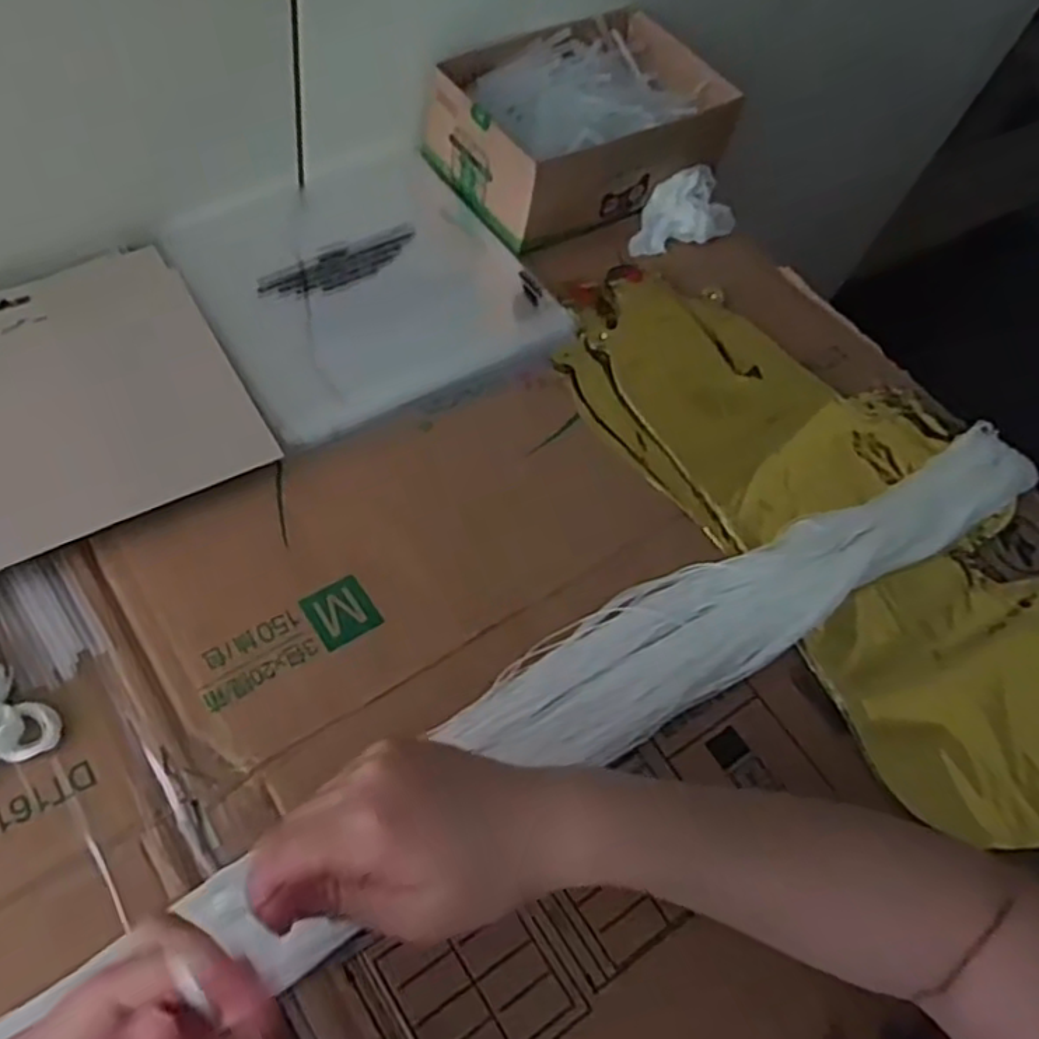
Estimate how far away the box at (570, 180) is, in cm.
61.5
